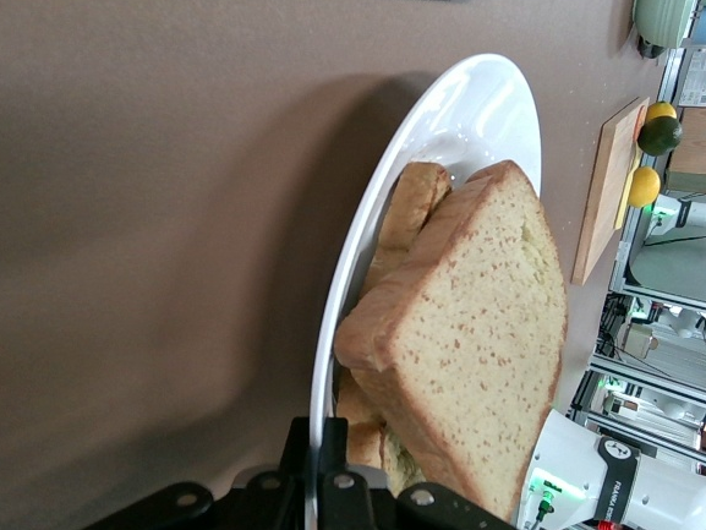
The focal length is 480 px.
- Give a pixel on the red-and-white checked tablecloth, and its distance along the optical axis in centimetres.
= No red-and-white checked tablecloth in view.
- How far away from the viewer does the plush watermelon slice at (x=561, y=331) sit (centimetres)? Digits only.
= Plush watermelon slice not visible.
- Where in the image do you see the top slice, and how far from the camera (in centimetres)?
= (x=479, y=335), 17.5 centimeters
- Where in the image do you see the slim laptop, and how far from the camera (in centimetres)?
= Not in this picture.
